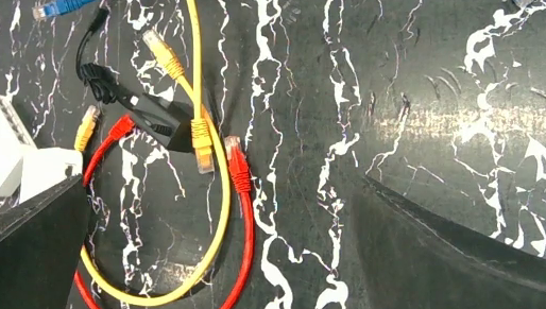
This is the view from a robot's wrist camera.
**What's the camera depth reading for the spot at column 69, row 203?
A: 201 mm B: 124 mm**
B

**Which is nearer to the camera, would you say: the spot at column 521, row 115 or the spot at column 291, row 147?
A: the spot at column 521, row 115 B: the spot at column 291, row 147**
A

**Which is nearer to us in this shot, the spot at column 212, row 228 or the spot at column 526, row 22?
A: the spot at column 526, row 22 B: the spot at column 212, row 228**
A

